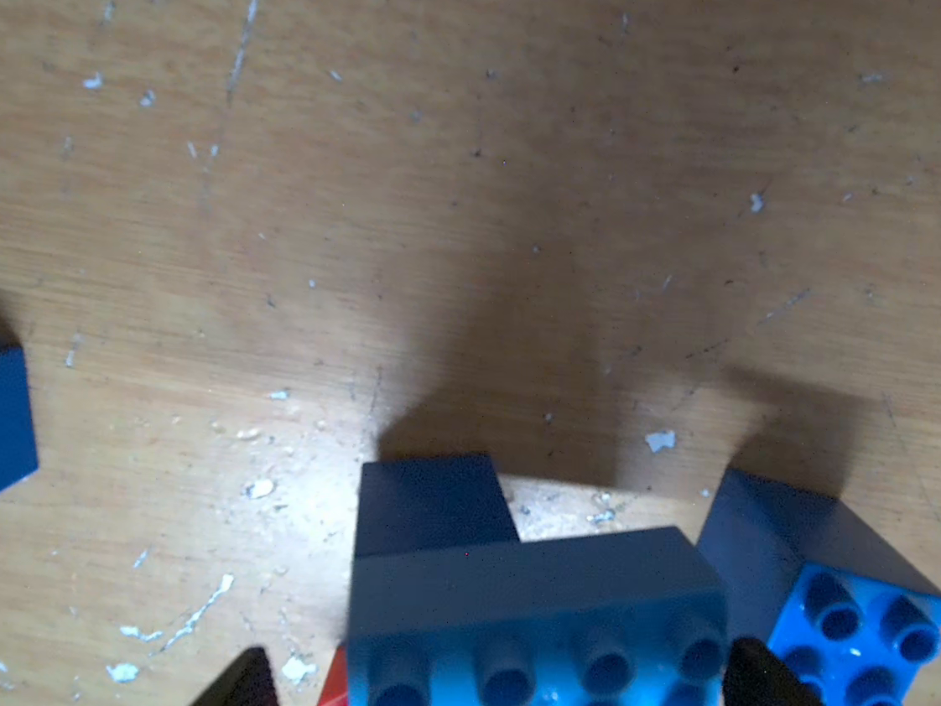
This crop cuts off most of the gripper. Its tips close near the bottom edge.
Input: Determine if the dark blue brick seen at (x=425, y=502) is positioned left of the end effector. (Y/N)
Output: Y.
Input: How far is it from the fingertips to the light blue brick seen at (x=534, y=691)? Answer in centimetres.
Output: 2 centimetres.
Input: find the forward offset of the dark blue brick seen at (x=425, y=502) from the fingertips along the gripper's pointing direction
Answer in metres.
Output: 0.03 metres.
